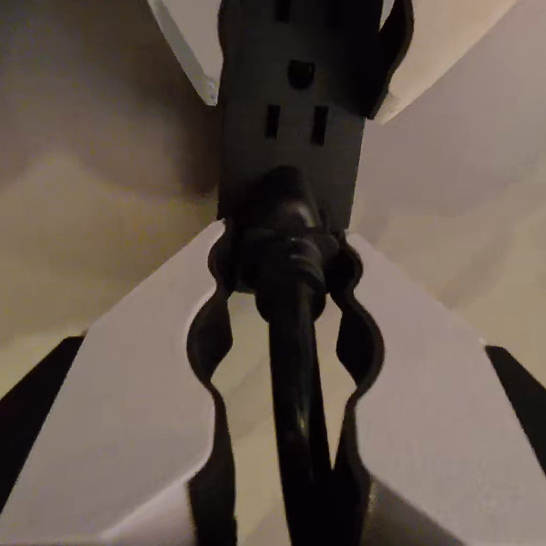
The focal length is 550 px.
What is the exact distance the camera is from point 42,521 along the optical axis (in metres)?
0.065

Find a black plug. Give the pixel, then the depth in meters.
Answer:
[282, 199], 0.133 meters

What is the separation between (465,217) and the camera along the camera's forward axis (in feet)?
0.608

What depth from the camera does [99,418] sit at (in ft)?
0.259

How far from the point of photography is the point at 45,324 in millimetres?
187

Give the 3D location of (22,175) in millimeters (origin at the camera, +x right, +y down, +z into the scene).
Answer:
(-78, -30, 172)

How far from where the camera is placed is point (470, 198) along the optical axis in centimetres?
18.4

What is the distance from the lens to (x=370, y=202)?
0.595ft

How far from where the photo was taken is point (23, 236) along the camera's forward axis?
0.177m

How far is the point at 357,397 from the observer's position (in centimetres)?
8.3
